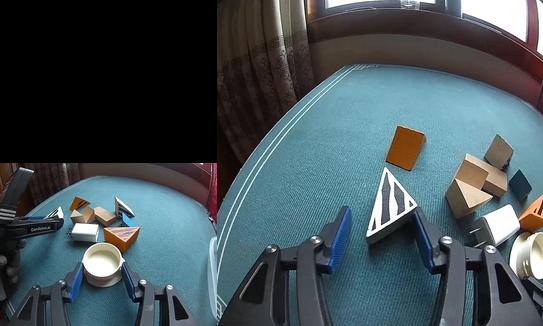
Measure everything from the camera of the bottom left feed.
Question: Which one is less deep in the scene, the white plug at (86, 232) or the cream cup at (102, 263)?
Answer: the cream cup

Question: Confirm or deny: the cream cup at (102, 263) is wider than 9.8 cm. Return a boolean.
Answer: false

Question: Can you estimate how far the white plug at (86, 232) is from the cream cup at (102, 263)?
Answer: roughly 5.8 cm

